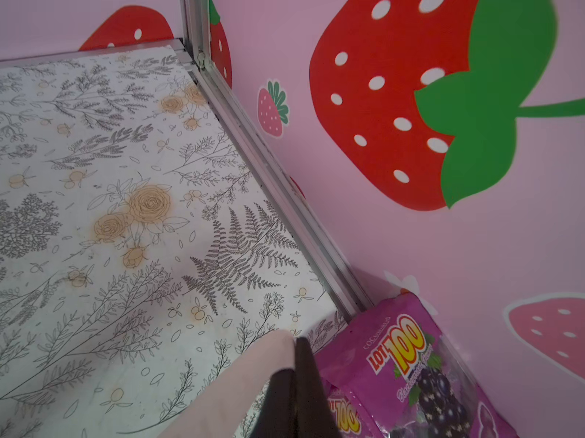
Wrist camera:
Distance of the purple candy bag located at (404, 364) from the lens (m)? 0.211 meters
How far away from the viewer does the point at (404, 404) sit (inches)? 7.6 inches
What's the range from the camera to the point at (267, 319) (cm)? 25.4 centimeters
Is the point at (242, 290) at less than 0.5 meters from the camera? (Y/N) Y
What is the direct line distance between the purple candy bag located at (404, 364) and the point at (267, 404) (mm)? 191 millimeters
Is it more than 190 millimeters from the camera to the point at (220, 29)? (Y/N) Y
